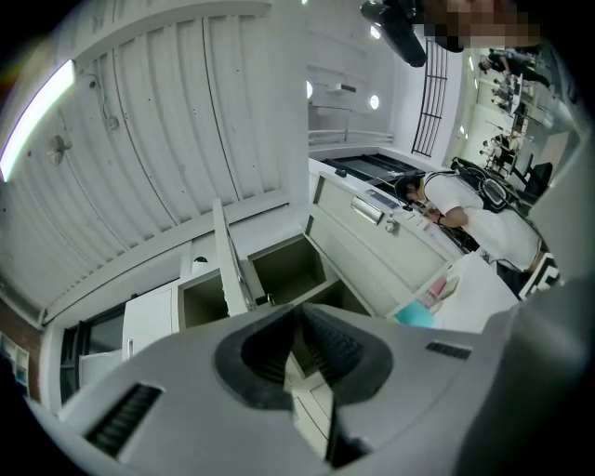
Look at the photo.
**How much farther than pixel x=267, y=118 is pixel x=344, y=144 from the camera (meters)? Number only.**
2.903

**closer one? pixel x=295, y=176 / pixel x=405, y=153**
pixel x=295, y=176

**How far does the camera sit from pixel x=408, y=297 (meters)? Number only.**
0.246

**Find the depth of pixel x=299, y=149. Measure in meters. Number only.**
1.163

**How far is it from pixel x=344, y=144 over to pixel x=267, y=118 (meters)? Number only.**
3.905

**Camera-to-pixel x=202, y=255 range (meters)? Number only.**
1.108

